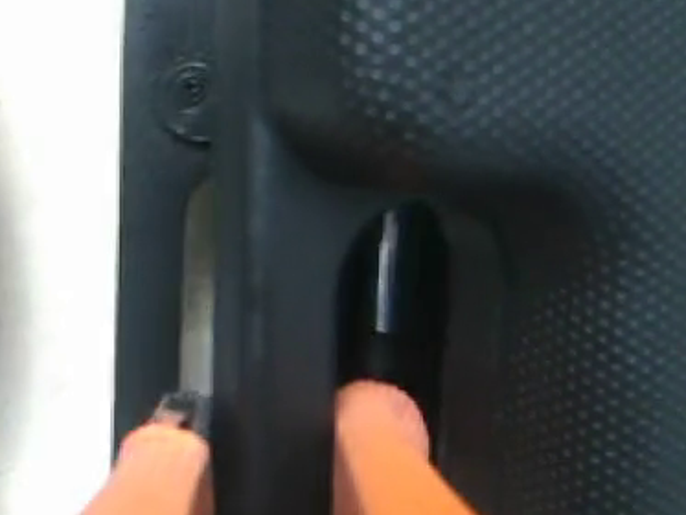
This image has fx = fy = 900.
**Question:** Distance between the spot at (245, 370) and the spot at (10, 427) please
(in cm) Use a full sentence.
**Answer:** The actual distance between the spot at (245, 370) and the spot at (10, 427) is close to 13.2 cm.

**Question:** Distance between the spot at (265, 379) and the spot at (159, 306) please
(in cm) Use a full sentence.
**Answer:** The actual distance between the spot at (265, 379) and the spot at (159, 306) is close to 4.6 cm.

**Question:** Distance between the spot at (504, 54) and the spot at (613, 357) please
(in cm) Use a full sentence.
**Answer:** The actual distance between the spot at (504, 54) and the spot at (613, 357) is close to 3.5 cm.

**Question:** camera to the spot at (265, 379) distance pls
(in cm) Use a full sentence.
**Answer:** The spot at (265, 379) appears at a camera distance of 9.8 cm.

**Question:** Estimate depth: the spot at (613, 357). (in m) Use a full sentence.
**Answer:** Relative to the camera, the spot at (613, 357) sits at a depth of 0.101 m.

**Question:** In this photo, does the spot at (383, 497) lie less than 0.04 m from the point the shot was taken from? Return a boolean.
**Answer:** false

